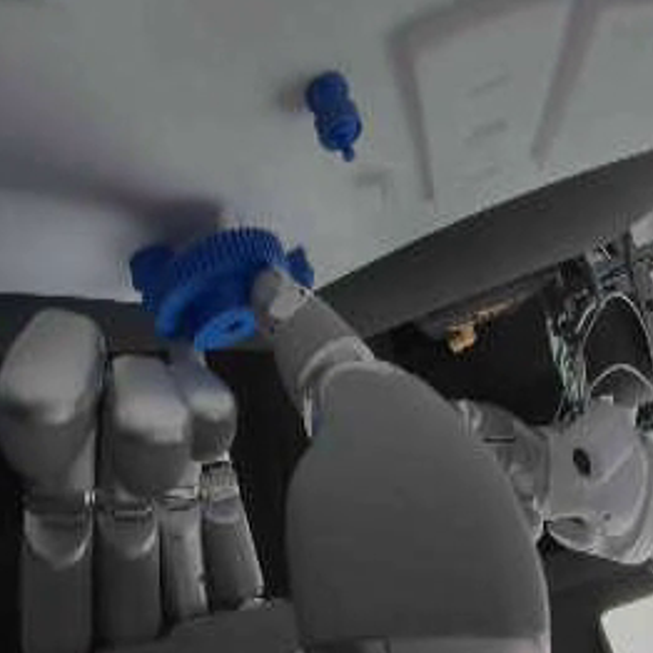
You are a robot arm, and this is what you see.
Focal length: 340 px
**Question:** So how far away from us is pixel (355, 46) in this picture?
**Answer:** 8.8 centimetres

**Question:** Depth estimate for pixel (345, 78), please.
**Answer:** 9.8 centimetres

**Question:** For this image, determine the depth of pixel (302, 143).
**Answer:** 11.9 centimetres

**Question:** Distance of pixel (454, 130) from the lens?
**Answer:** 12.7 centimetres

**Question:** How far back from the lens is pixel (235, 200)?
**Answer:** 13.4 centimetres

**Question:** Pixel (375, 165) or pixel (133, 115): which one is nearer the camera?
**Answer:** pixel (133, 115)

**Question:** Give the 3D distance separating pixel (235, 200) and pixel (302, 143).
**Answer:** 3.4 centimetres

